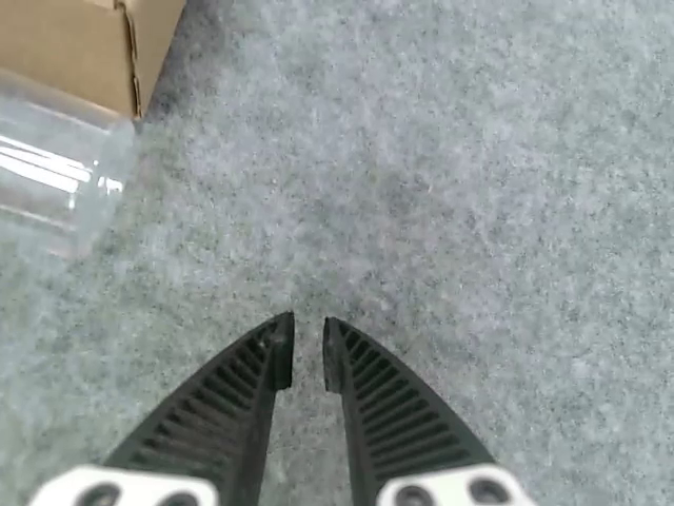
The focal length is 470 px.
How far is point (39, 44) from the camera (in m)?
0.13
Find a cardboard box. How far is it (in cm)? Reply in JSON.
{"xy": [97, 50], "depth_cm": 13.2}
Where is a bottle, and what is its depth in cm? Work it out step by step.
Location: (66, 148)
Opposite edges: (32, 247), (72, 97)
Size in the image = √((72 − 32)² + (247 − 97)²) = 155 px
Actual size ≈ 5.2 cm
Distance from the camera = focal length × actual size ÷ size in the image = 470 × 5.2 ÷ 155 = 15.8 cm
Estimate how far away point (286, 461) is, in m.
0.15
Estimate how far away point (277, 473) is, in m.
0.15
